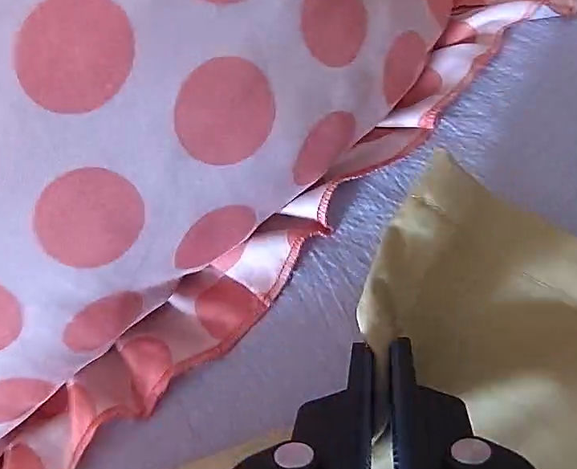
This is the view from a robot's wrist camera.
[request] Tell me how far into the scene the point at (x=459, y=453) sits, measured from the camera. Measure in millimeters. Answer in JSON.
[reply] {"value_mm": 71}
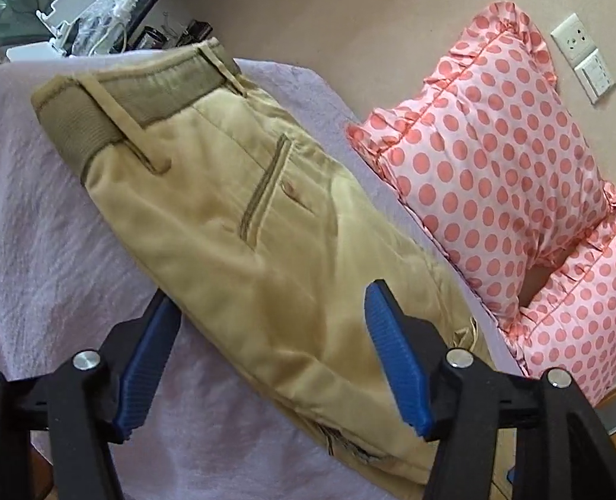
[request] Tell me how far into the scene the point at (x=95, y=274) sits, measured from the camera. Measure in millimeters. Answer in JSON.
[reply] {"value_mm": 120}
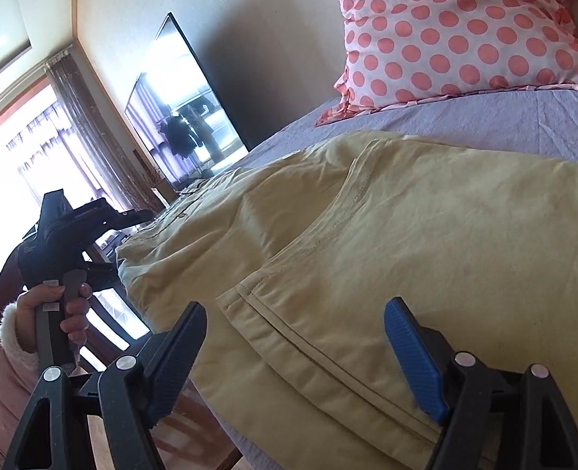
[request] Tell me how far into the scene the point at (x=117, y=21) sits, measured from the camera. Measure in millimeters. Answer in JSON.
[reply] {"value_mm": 1170}
